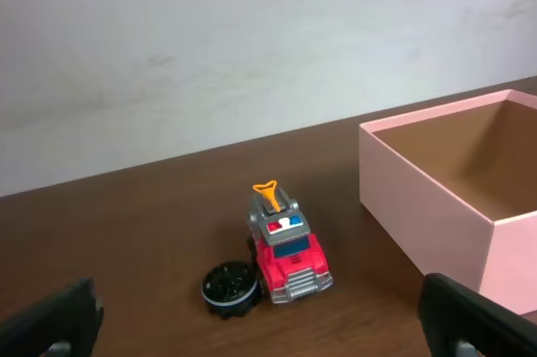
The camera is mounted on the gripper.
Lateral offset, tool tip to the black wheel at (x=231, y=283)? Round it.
0.03 meters left, approximately.
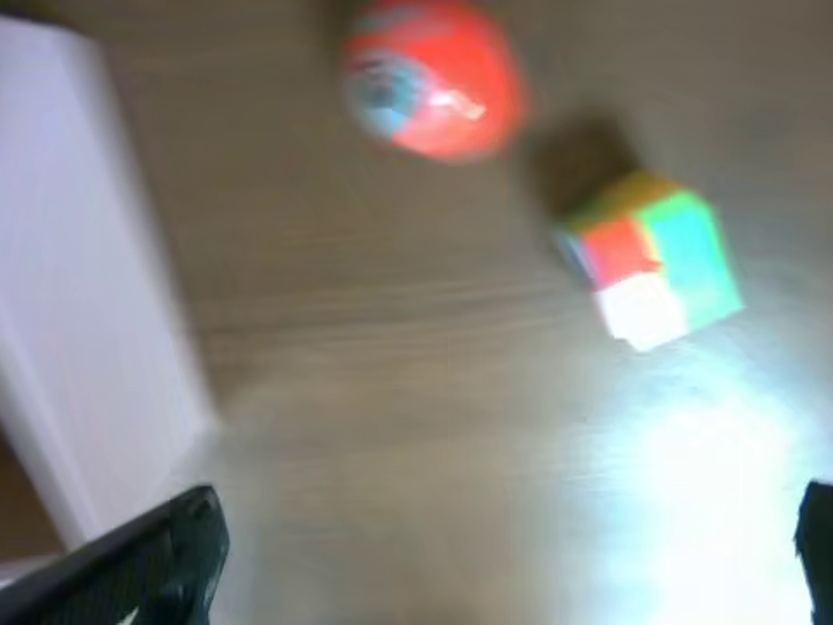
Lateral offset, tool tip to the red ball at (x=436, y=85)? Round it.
0.02 meters left, approximately.
